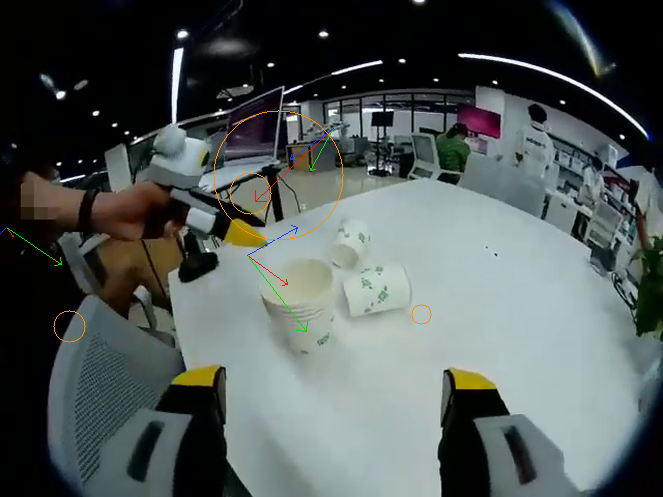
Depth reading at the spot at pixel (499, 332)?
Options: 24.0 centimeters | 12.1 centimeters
24.0 centimeters

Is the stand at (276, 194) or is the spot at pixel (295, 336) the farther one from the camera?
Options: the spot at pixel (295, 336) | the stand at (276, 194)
the stand at (276, 194)

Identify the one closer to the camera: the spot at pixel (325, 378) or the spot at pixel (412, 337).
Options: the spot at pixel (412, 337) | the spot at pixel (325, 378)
the spot at pixel (325, 378)

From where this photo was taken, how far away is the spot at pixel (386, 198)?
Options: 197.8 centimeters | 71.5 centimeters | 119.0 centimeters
71.5 centimeters

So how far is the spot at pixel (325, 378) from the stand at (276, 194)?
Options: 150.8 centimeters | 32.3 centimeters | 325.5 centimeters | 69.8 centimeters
69.8 centimeters

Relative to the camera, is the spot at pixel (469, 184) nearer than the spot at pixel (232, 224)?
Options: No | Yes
No

